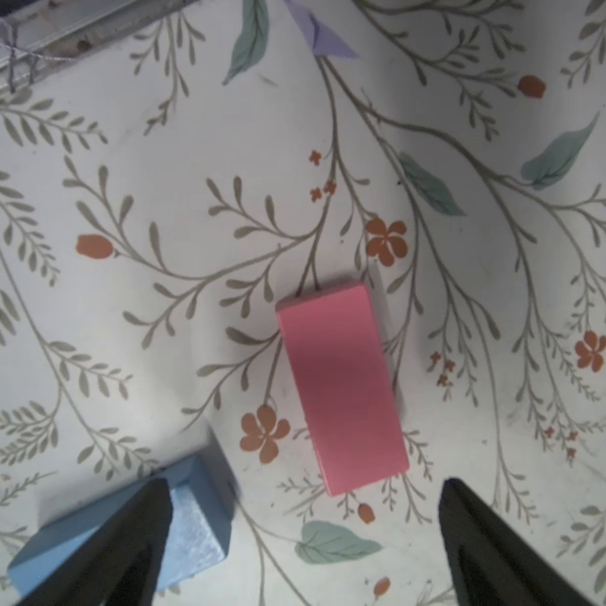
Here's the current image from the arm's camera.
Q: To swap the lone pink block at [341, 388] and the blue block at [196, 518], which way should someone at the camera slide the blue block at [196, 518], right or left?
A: right
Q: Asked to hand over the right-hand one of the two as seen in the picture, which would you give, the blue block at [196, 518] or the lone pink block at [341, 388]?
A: the lone pink block
